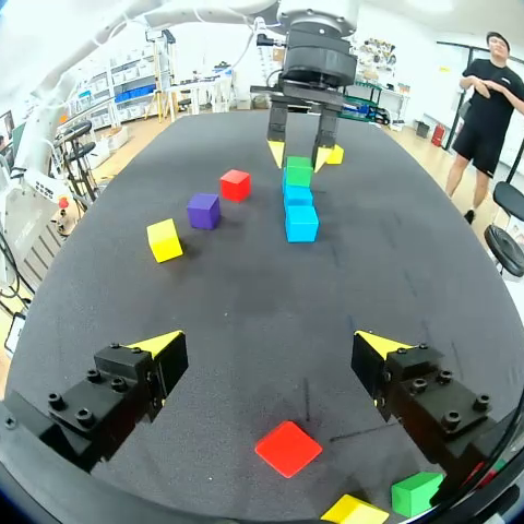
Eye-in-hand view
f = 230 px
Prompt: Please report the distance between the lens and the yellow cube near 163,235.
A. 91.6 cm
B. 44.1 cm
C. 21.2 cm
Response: C.

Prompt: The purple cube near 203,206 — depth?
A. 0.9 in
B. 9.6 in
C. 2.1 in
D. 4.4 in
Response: B.

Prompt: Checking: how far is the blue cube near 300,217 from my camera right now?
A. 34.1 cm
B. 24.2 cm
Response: B.

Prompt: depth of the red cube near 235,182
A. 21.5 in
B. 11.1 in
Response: B.

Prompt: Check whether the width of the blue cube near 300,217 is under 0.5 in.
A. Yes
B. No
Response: B.

